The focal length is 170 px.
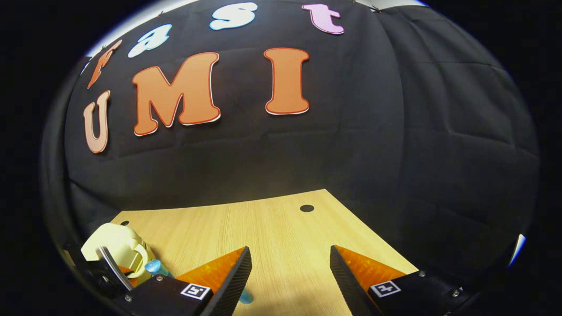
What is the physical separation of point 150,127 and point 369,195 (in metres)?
1.048

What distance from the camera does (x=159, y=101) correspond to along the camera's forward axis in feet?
1.544

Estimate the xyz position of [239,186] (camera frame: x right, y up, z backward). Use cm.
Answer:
(-16.5, -12.7, -65.0)

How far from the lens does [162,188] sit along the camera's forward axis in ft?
1.884

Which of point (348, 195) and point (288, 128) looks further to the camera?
point (348, 195)

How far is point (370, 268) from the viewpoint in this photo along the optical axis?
0.084 m

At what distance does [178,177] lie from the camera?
0.579 m

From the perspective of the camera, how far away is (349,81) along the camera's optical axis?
0.635 meters

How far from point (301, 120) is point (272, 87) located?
178 mm

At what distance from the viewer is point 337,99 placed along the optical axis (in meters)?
0.641

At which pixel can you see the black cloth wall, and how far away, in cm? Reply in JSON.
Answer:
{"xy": [317, 154], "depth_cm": 68.3}

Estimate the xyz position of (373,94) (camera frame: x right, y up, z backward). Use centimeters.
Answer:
(39.9, 32.5, -61.7)

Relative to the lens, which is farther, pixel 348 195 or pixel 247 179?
pixel 348 195

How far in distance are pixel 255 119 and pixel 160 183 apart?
19.02 inches

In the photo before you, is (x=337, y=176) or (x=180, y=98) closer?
(x=180, y=98)

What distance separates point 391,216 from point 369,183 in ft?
0.731

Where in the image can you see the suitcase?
(113, 242)

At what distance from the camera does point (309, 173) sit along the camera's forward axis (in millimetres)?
702

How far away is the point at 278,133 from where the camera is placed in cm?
62.1
